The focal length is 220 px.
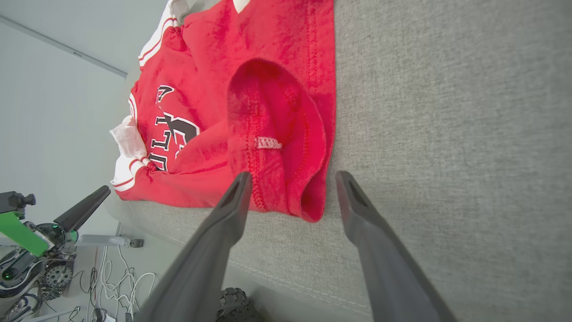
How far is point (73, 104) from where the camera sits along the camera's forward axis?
1.050 meters

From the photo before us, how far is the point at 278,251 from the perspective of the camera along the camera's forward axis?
6.17 inches

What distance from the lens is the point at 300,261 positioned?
14.5 centimetres

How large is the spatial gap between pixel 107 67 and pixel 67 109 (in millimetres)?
287

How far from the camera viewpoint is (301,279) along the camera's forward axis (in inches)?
5.69

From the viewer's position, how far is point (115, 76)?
1.156 metres

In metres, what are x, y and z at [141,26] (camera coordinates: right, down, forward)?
(-0.585, -0.537, 0.860)

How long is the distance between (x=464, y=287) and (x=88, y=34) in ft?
4.494

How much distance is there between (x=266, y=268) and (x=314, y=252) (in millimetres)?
52

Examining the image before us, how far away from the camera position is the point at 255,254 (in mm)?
174

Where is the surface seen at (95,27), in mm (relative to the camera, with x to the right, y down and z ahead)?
(-789, -546, 863)

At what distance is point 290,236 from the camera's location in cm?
14.8

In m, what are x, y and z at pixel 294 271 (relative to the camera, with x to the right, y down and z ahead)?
(0.005, 0.075, 0.148)

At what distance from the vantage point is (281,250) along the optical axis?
15.4 centimetres

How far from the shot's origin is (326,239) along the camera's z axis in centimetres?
13.0

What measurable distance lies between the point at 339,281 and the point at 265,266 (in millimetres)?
65

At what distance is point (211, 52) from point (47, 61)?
1.311 metres
